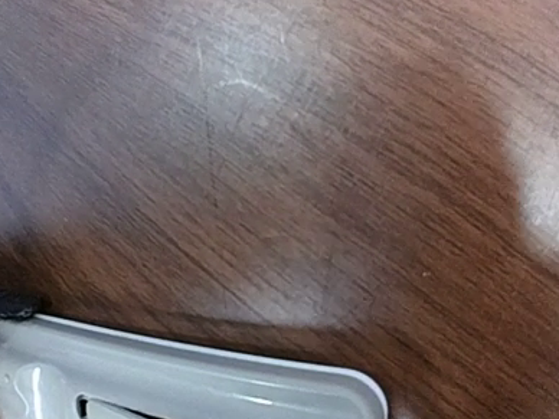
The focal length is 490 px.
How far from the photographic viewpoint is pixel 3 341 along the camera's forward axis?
133 mm

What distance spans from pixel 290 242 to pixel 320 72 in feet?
0.134

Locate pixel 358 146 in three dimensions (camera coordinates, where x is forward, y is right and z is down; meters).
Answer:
(0.109, 0.018, -0.014)

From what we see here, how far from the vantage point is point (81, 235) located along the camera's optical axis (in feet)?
0.466

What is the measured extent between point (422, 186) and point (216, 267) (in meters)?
0.055

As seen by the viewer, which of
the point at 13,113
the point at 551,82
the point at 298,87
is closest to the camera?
the point at 551,82

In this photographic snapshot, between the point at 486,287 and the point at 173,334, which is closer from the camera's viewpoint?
the point at 486,287

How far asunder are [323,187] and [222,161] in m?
0.027

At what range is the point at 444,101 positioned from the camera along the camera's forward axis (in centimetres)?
10.1

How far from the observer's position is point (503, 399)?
9.7 cm

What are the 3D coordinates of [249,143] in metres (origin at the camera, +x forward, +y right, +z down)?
(0.119, -0.007, -0.016)

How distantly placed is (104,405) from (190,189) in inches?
2.41

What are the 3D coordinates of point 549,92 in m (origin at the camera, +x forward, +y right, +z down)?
(0.092, 0.058, -0.026)

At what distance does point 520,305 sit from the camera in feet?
0.315

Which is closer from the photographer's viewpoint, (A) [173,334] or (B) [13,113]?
(A) [173,334]

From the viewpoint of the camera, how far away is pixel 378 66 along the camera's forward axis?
4.20 inches

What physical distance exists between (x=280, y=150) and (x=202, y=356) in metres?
0.052

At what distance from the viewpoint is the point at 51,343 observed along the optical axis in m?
0.124

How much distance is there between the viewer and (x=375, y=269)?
108mm

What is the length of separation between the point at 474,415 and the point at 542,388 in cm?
1.7

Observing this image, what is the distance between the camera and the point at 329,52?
11.1 cm

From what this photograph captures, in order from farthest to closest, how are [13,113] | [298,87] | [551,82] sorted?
[13,113], [298,87], [551,82]
